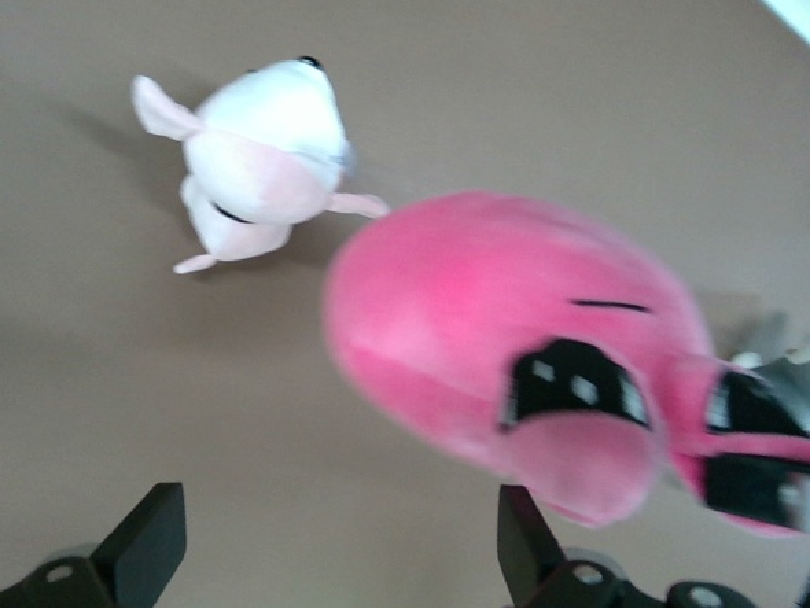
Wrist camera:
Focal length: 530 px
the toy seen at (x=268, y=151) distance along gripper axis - 7 in
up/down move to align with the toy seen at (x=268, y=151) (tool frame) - 6 in up
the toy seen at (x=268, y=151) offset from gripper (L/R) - 2 in left
